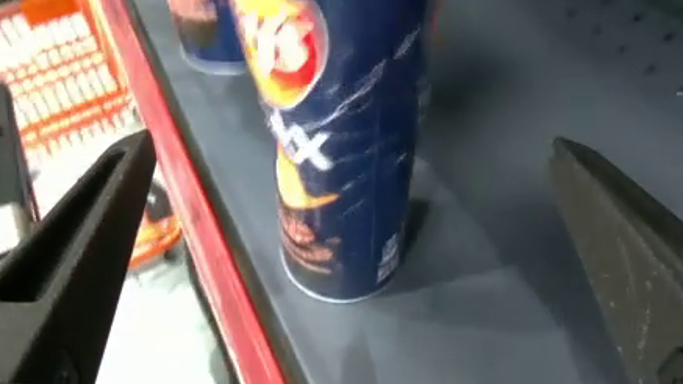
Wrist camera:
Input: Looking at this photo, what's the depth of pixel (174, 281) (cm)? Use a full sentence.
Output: Seen from the camera, pixel (174, 281) lies at a depth of 120.7 cm.
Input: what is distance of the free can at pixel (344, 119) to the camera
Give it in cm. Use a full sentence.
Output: Measured from the camera, the free can at pixel (344, 119) is 16.1 cm away.
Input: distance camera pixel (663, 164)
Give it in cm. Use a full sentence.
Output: The distance between the lens and pixel (663, 164) is 32.8 cm.
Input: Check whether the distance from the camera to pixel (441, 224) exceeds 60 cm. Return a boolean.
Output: false
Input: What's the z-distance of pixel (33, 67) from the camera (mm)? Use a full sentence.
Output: The camera is separated from pixel (33, 67) by 755 mm.
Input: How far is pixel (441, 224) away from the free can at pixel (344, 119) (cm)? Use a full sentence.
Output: Taking depth into account, pixel (441, 224) and the free can at pixel (344, 119) are 16.1 cm apart.
